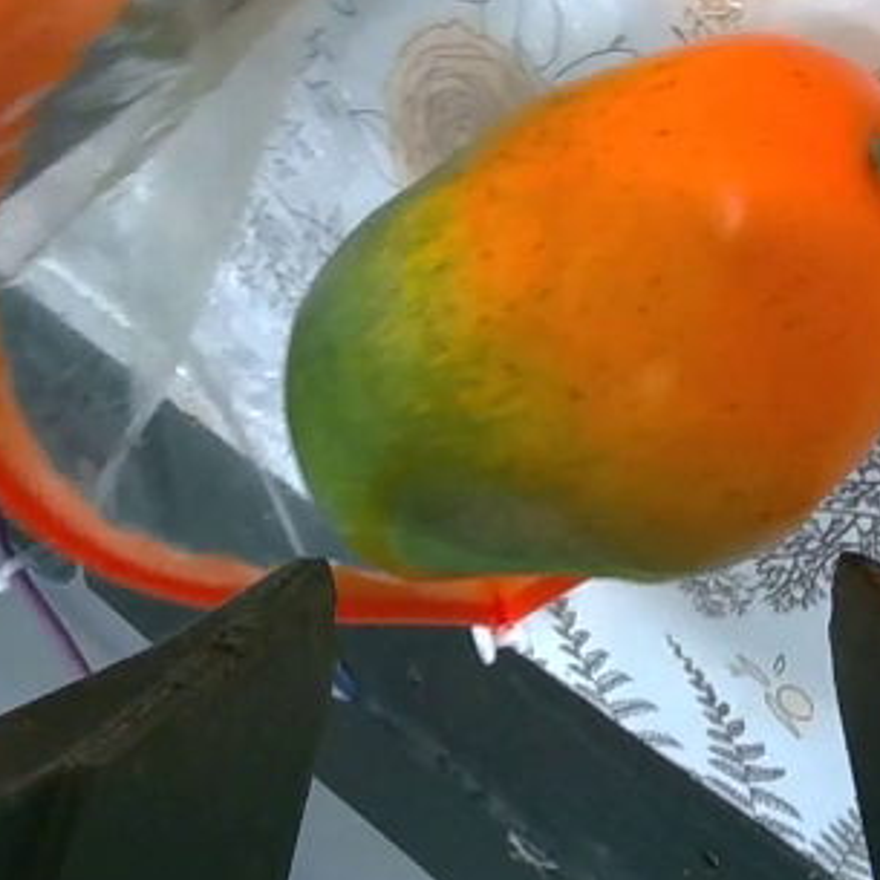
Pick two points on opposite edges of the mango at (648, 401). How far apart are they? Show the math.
True size ≈ 5.9 cm
Opposite edges: (530, 104), (714, 564)
Size in the image = √((714 − 530)² + (564 − 104)²) = 495 px
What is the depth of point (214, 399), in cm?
28.9
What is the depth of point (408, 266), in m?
0.13
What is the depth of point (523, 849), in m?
0.30
